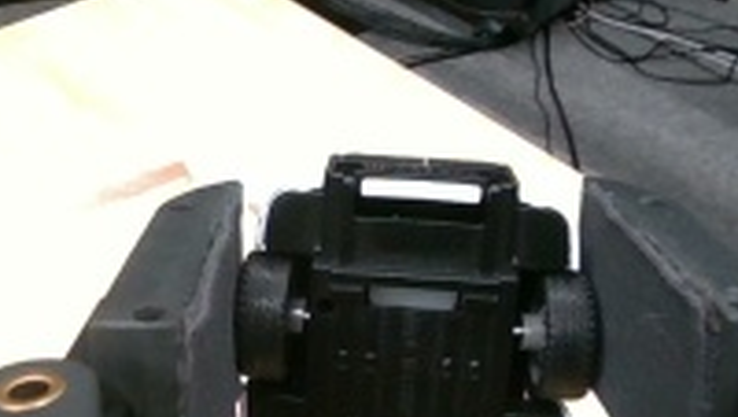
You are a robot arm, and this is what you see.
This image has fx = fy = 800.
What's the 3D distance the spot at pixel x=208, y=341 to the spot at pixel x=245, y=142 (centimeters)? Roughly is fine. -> 40
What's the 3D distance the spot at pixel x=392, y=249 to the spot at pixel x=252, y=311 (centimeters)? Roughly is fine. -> 2
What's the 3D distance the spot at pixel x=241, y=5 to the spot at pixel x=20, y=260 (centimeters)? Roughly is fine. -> 27
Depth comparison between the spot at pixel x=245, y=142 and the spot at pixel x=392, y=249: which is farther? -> spot at pixel x=245, y=142
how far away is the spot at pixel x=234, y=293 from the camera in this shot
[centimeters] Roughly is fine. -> 9
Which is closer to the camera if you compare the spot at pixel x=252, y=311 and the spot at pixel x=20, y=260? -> spot at pixel x=252, y=311
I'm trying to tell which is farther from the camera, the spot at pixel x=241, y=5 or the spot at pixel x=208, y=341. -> spot at pixel x=241, y=5
